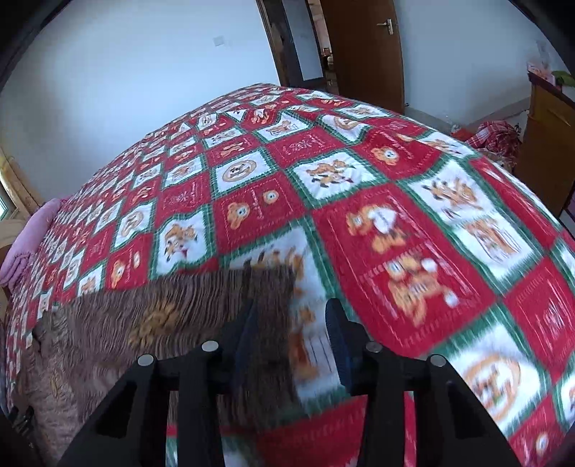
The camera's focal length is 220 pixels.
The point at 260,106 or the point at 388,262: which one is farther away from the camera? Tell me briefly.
The farther one is the point at 260,106.
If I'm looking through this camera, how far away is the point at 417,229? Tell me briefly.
About 16.1cm.
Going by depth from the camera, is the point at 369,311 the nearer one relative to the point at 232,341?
No
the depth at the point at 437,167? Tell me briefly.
The point at 437,167 sits about 19.3cm away.
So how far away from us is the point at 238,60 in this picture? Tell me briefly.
139.0cm.
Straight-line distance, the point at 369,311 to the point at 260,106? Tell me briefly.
roughly 54.9cm
